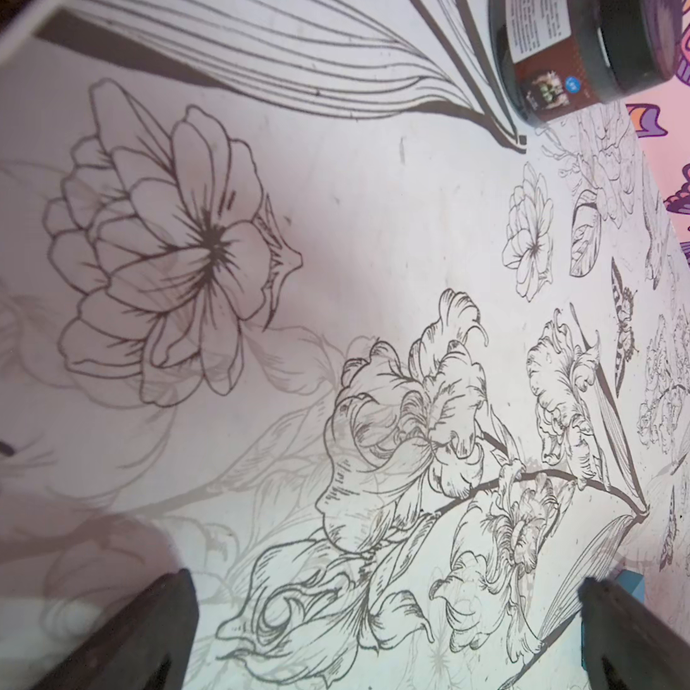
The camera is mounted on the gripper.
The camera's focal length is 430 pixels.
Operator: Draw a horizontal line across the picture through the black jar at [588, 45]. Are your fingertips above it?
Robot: no
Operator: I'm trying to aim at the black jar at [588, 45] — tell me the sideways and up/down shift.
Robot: right by 3.0 inches; up by 4.6 inches
